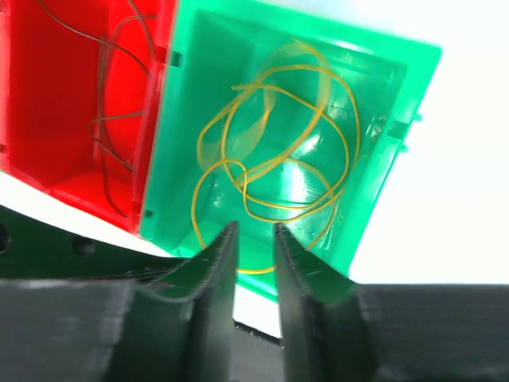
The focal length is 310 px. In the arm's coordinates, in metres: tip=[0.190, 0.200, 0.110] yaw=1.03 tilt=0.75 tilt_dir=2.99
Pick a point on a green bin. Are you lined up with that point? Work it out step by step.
Green bin: pixel (225, 39)
Where the gripper would land, going straight down: (297, 192)
Error right in the image: about -0.034 m
Error up in the image: about 0.099 m
Image right, in the arm's axes = (cos(yaw), sin(yaw)) = (cos(1.03), sin(1.03)) = (0.515, 0.857)
Image up, in the arm's axes = (-sin(yaw), cos(yaw)) = (-0.857, 0.515)
Move = error right * image right + error up * image up = -0.034 * (0.515, 0.857) + 0.099 * (-0.857, 0.515) = (-0.102, 0.022) m
Target = tip + move = (0.190, 0.200) + (-0.102, 0.022) = (0.088, 0.222) m
Distance to move = sqrt((-0.102)^2 + 0.022^2) = 0.104 m
Lined up (within 0.02 m)? 0.104 >= 0.02, so no
